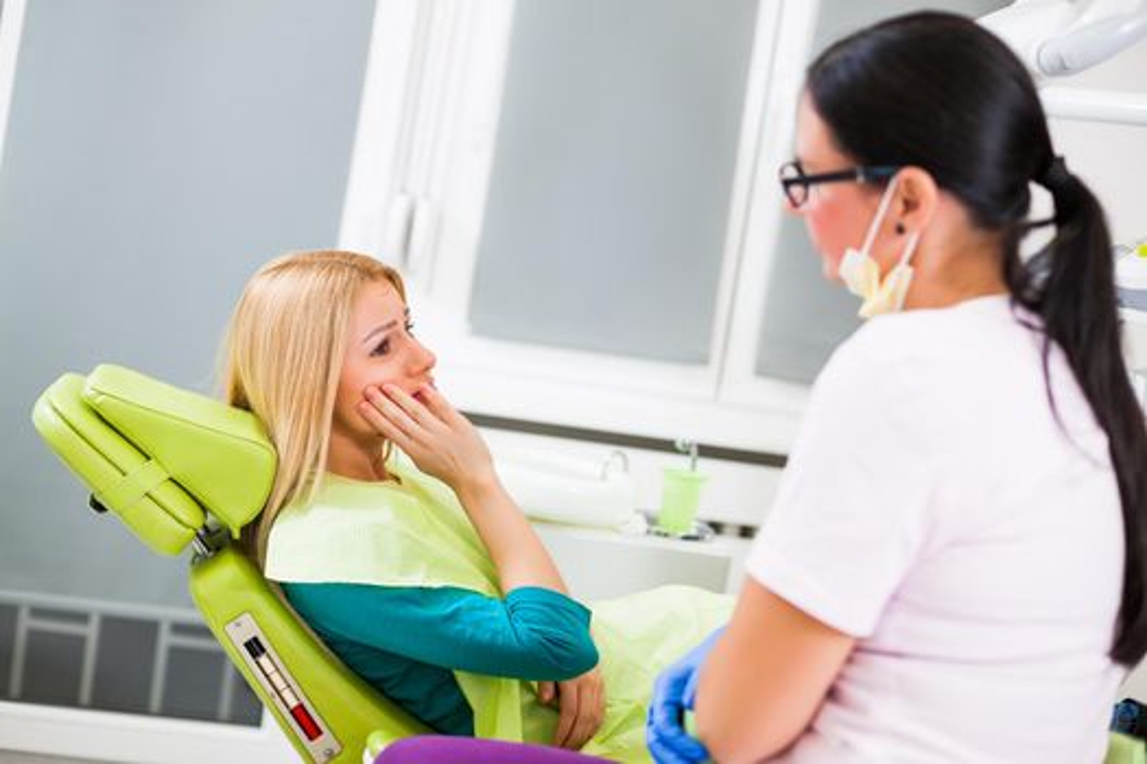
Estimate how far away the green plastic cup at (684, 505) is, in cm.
230.7
